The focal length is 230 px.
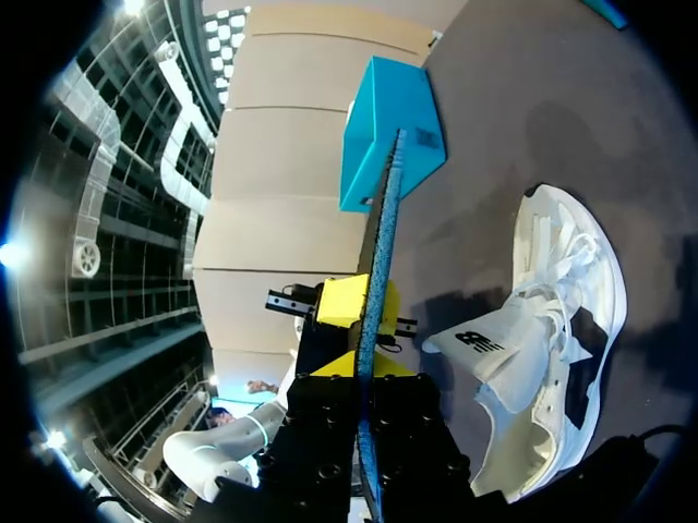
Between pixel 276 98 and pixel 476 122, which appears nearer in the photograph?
pixel 476 122

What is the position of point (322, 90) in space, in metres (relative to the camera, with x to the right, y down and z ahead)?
(-0.360, -1.521, 1.518)

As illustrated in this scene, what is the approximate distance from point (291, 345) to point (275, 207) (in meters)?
1.14

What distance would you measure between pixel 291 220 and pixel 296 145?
0.65 meters

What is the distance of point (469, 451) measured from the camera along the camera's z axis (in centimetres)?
25.2

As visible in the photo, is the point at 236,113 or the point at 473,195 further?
the point at 236,113

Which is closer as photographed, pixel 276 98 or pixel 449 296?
pixel 449 296

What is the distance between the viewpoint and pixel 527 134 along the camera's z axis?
0.19 m

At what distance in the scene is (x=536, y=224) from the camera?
150 millimetres

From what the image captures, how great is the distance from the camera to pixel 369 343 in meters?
0.09

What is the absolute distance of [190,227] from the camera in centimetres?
492.9

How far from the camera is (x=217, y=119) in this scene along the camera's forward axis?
4287 millimetres

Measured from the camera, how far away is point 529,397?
0.243 feet

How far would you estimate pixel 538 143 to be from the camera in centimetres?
18.1

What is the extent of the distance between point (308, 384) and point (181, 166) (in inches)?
263.73

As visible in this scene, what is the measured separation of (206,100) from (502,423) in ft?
22.76

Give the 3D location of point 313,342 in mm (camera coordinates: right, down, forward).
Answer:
(-44, 65, 190)

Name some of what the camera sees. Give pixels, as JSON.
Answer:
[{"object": "insole", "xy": [383, 217]}, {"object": "shoe", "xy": [556, 360]}]
